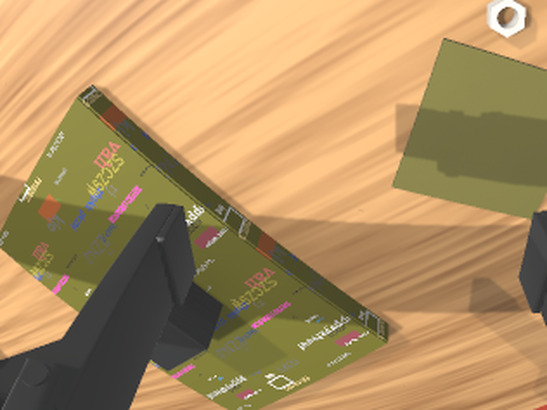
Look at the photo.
A string stretched from the tile seen at x=490, y=130 to the block seen at x=187, y=329 would measure 16 cm.
Looking at the book seen at x=234, y=258 and the nut seen at x=513, y=23, the one further back is the book.
From the viewpoint, the spot at pixel x=452, y=400 is farther than the tile seen at x=490, y=130 by approximately 11 cm.
Between the block seen at x=187, y=329 and the spot at pixel x=480, y=75, the nearer to the camera turns out to be the spot at pixel x=480, y=75.
The spot at pixel x=229, y=243 has a depth from the camera of 22 cm.
The estimated depth of the spot at pixel x=482, y=341 from the camera is 26 cm.
The camera sees the spot at pixel x=501, y=151 at a depth of 19 cm.
